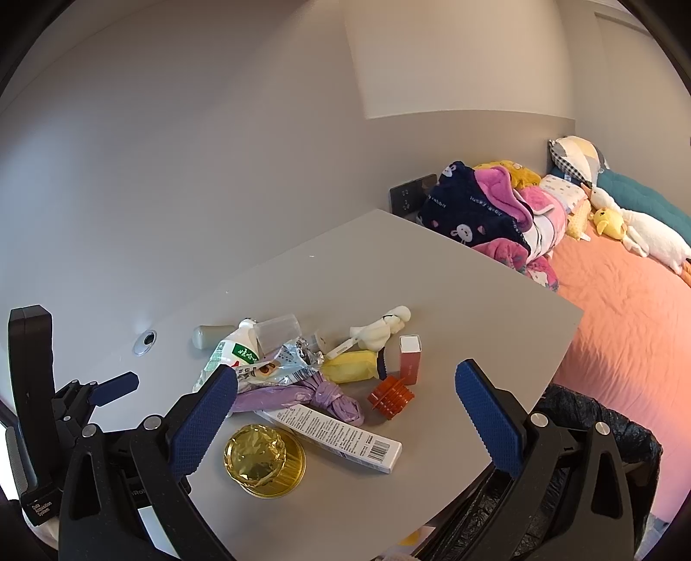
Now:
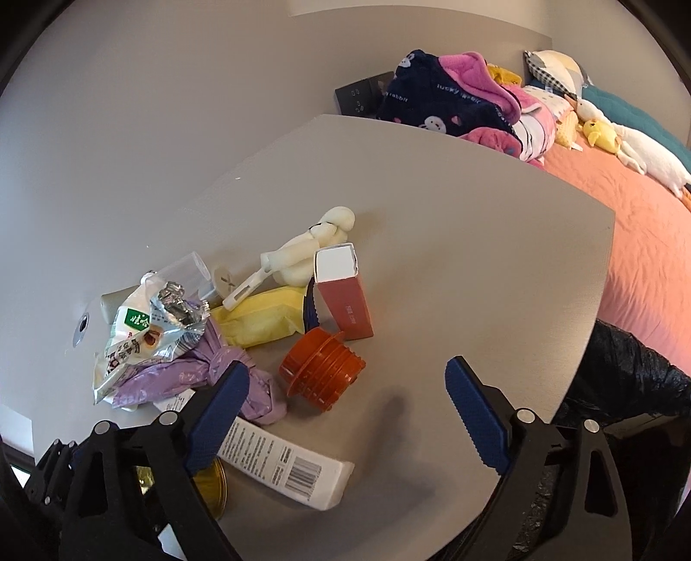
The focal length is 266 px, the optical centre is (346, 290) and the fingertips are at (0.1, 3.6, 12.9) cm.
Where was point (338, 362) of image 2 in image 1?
[401, 394]
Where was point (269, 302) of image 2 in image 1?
[357, 358]
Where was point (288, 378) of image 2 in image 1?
[373, 400]
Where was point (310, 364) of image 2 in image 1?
[388, 393]
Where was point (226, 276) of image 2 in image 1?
[323, 337]
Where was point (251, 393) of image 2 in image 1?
[346, 408]
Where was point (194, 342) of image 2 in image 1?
[307, 376]
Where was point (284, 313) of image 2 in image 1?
[367, 366]
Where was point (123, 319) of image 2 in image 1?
[230, 350]
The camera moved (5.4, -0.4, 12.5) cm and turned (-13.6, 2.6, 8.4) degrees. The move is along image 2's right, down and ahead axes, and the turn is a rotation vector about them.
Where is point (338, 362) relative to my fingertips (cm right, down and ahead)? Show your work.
Same point in image 1: (401, 394)
Lens distortion: too large to triangulate
Depth by eye ≈ 12.2 cm
Right of the camera = (x − centre x) × depth / focal length = (338 − 346) × 12.2 / 266 = -0.4 cm
Down from the camera = (y − centre y) × depth / focal length = (362 − 290) × 12.2 / 266 = 3.3 cm
Offset = (right, down, depth) − fingertips = (-0.4, 3.3, 12.2) − (0.1, 3.6, 12.9) = (-0.5, -0.3, -0.7) cm
Between the fingers? yes
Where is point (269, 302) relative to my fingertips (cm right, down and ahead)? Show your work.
Same point in image 1: (357, 358)
Lens distortion: small
Without the rotation = (357, 358) rotated by (13.6, -2.6, -8.4) degrees = (350, 292)
Shift in x = 350 − 269 = 81 px
Pixels from centre = 350 − 346 = 4 px
Depth = (focal length × move right − pixels from centre × move ahead) / shift = (266 × 5.4 − 4 × 12.5) / 81 = (1436.4 − 50) / 81 = 1386.4 / 81 = 17.1 cm
Right of the camera ≈ -5.2 cm
Down from the camera ≈ 0.8 cm
Offset = (right, down, depth) − fingertips = (-5.2, 0.8, 17.1) − (0.1, 3.6, 12.9) = (-5.3, -2.8, 4.2) cm
Between the fingers? no
